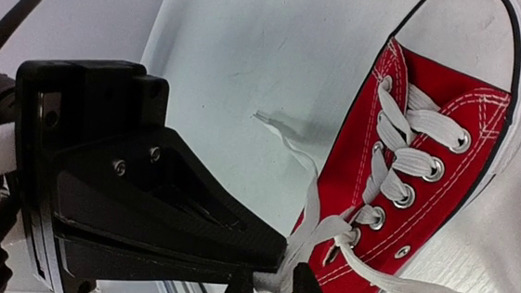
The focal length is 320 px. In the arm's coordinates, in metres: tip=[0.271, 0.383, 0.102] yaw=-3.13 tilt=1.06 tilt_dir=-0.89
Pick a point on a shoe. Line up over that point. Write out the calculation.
Shoe: at (436, 122)
Going straight down, the gripper lands at: (357, 255)
Offset right in the image ≈ 0.037 m
Offset up in the image ≈ 0.052 m
Image right, in the arm's axes = (cos(yaw), sin(yaw)) = (cos(-3.13), sin(-3.13)) = (-1.000, -0.012)
Image up, in the arm's axes = (-sin(yaw), cos(yaw)) = (0.012, -1.000)
Move = offset right · image right + offset up · image up = 0.037 · (-1.000, -0.012) + 0.052 · (0.012, -1.000) = (-0.036, -0.052) m
New position = tip + move = (0.271, 0.383) + (-0.036, -0.052) = (0.235, 0.331) m
Length of the move = √((-0.036)² + (-0.052)²) = 0.063 m
Lined up to begin with (within 0.02 m)? 0.063 ≥ 0.02, so no
